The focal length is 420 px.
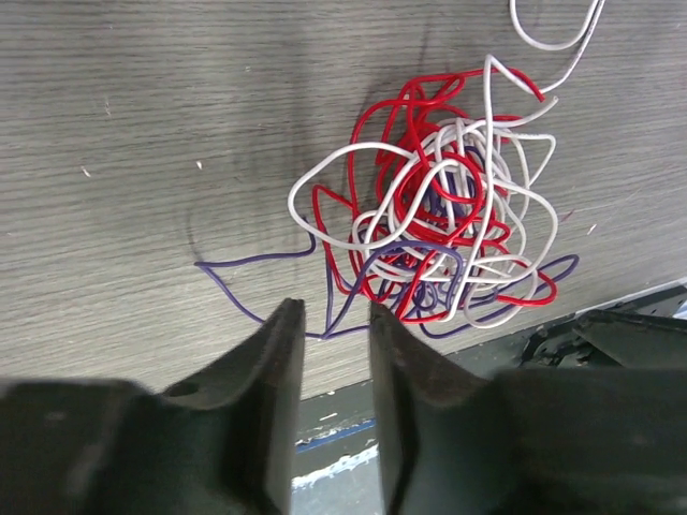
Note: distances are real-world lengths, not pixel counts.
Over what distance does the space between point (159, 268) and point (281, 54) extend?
9.3 centimetres

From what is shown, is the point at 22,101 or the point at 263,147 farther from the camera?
the point at 263,147

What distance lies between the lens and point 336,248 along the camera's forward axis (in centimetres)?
19.6

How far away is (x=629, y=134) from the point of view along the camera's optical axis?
229 mm

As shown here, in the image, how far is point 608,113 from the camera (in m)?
0.21

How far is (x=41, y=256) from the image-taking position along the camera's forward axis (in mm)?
144

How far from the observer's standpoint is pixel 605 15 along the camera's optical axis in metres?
0.17

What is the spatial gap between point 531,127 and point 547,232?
0.281 feet

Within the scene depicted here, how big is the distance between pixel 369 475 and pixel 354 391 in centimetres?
15.9

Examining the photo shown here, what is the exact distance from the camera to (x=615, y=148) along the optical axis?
0.761 ft

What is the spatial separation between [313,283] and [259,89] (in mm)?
97

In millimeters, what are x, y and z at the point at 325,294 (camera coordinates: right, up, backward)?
(-10, -18, -214)

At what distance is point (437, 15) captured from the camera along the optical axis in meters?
0.14

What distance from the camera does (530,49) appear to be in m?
0.17

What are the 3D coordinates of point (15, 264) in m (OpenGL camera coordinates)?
(-0.112, -0.002, -0.142)

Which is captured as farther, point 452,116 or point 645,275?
point 645,275

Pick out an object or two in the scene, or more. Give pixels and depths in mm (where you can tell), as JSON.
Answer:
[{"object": "table", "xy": [128, 129], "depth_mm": 129}, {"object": "cables", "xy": [430, 214]}, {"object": "loose purple strand", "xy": [224, 288]}]

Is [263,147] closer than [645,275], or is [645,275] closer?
[263,147]
